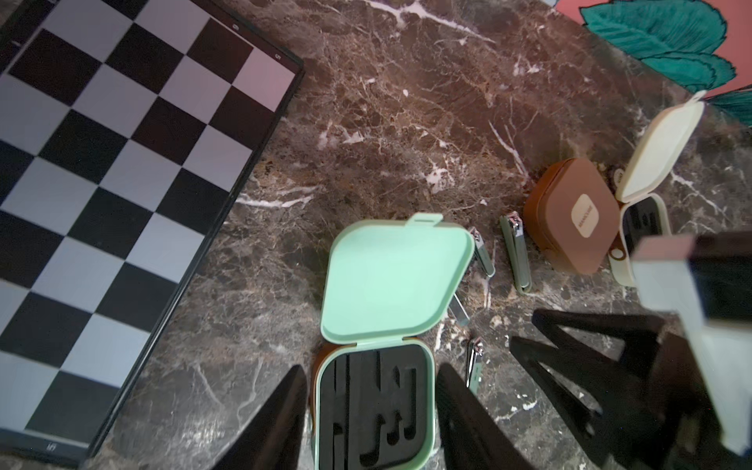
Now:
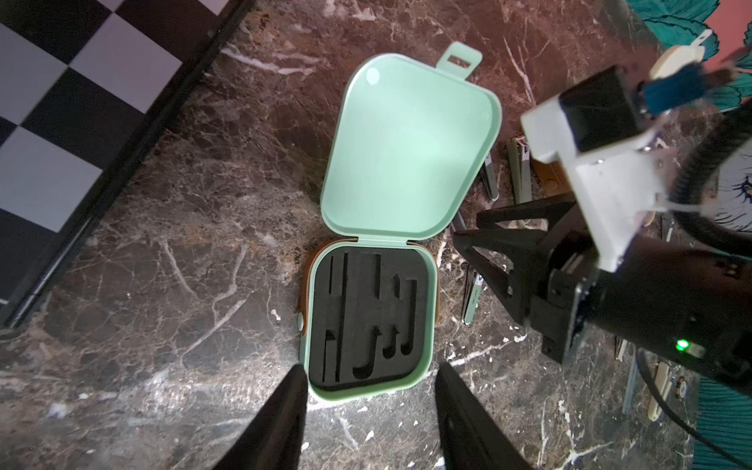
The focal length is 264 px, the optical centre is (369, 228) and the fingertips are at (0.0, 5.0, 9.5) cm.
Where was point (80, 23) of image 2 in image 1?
[132, 226]
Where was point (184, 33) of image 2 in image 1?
[205, 211]
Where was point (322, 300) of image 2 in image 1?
[328, 400]
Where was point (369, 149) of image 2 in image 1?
[357, 281]
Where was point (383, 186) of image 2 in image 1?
[374, 301]
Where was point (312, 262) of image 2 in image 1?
[317, 370]
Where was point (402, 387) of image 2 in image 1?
[410, 469]
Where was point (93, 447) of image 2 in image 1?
out of view
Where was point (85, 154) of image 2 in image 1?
[139, 322]
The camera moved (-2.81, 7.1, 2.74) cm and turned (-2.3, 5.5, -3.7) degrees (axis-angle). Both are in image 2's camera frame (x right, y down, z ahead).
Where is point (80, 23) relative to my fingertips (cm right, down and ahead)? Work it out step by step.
In image 1: (132, 226)
Lens distortion: small
Without the rotation = (132, 226) rotated by (2.3, -5.5, 3.7) degrees = (82, 197)
Shift in y = 197 - 23 = 174 px
Pixels from centre = 197 - 228 = -31 px
Depth = (focal length * move down - pixels from centre * move ahead) / shift = (264 * 7.1 - (-31) * 2.74) / 174 = (1874.4 - (-84.94)) / 174 = 1959.34 / 174 = 11.3 cm
Right of the camera: about -12.5 cm
Down from the camera: about -8.3 cm
From the fingertips = (right, down, depth) - fingertips = (-12.5, -8.3, 11.3) - (0.0, 5.0, 9.5) = (-12.5, -13.3, 1.8) cm
Between the fingers? no
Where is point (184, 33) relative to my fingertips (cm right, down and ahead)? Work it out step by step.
In image 1: (205, 211)
Lens distortion: small
Without the rotation = (205, 211) rotated by (2.3, -5.5, 3.7) degrees = (169, 187)
Shift in y = 187 - 33 = 154 px
Pixels from centre = 187 - 228 = -41 px
Depth = (focal length * move down - pixels from centre * move ahead) / shift = (264 * 7.1 - (-41) * 2.74) / 154 = (1874.4 - (-112.34)) / 154 = 1986.74 / 154 = 12.9 cm
Right of the camera: about -9.1 cm
Down from the camera: about -9.0 cm
From the fingertips = (right, down, depth) - fingertips = (-9.1, -9.0, 12.9) - (0.0, 5.0, 9.5) = (-9.1, -14.0, 3.4) cm
Between the fingers? no
